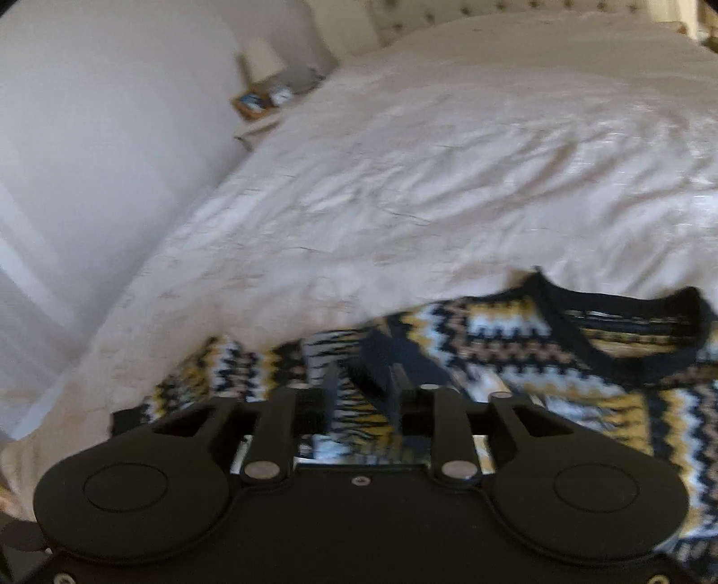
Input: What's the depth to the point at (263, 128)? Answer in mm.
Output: 1429 millimeters
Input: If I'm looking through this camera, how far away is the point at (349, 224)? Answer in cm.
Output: 47.6 centimeters
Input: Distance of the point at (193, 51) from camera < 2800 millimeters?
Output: yes
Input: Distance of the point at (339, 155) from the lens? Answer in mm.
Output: 651 millimeters
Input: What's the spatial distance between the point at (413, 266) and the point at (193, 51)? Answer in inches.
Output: 67.1 inches
